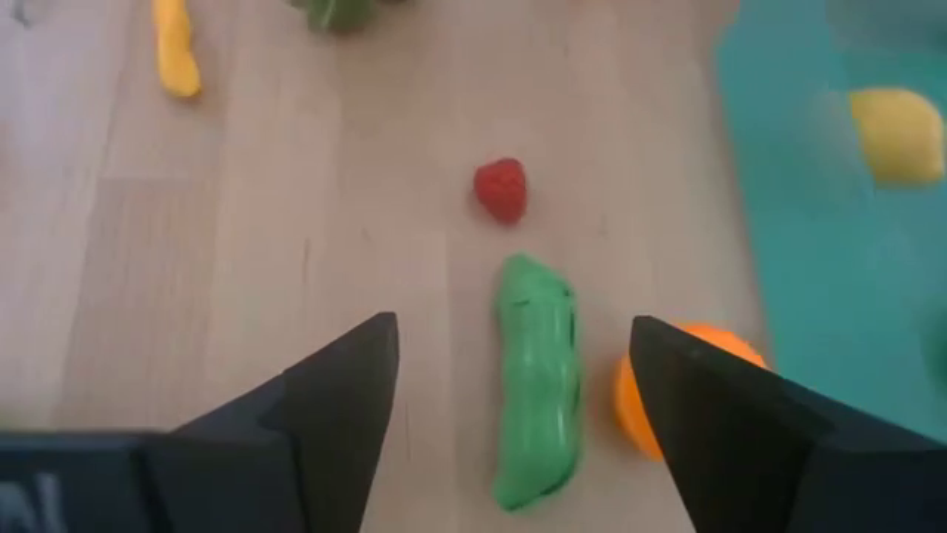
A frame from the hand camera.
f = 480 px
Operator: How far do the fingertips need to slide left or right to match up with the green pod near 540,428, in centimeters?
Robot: right by 1.3 cm
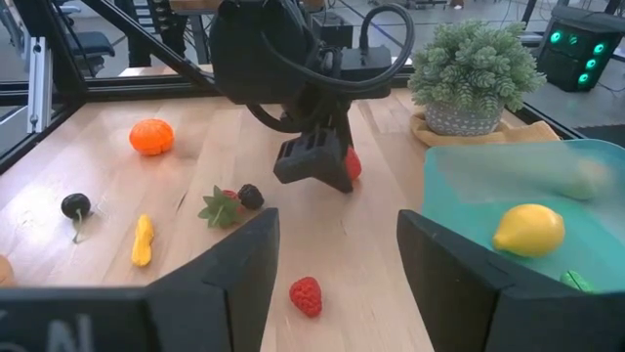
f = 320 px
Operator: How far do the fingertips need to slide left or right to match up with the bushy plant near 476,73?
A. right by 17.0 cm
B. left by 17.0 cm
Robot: A
